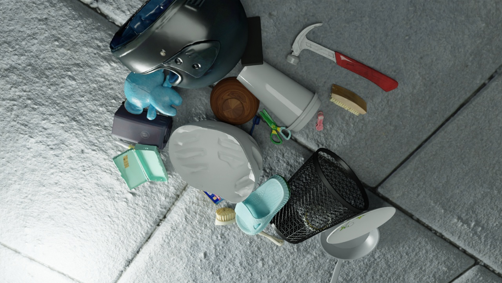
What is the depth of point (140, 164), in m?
1.09
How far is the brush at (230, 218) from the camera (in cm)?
124.5
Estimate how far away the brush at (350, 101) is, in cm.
102.5
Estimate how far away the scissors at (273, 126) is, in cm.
108.9
